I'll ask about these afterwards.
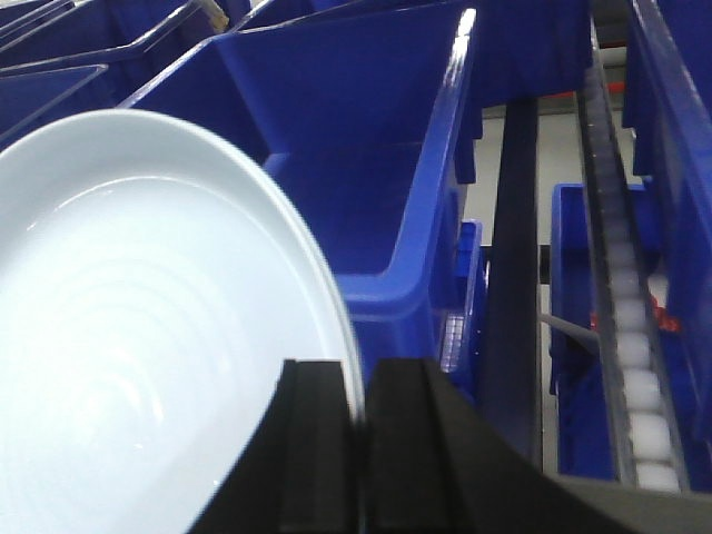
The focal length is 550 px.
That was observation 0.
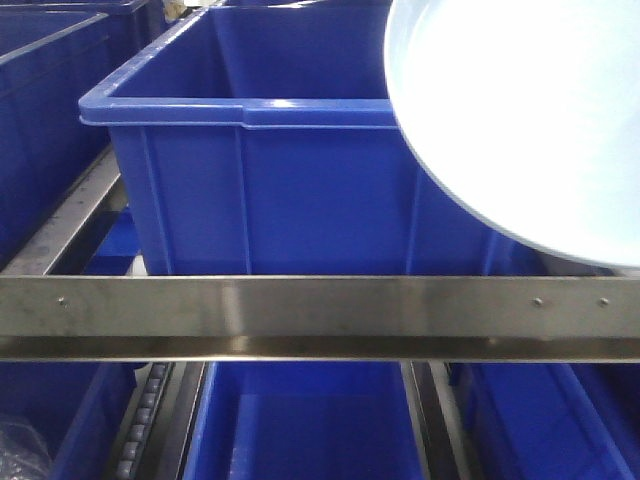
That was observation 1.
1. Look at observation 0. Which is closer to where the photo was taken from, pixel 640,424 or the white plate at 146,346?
white plate at 146,346
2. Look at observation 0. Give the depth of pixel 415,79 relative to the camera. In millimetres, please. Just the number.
689
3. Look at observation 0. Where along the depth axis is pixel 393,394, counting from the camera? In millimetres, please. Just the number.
103
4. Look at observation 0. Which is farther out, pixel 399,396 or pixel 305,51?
pixel 305,51
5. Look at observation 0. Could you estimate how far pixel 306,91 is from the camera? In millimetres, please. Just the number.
736
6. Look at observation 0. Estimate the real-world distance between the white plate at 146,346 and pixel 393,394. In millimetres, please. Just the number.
92
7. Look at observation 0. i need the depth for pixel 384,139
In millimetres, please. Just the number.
754
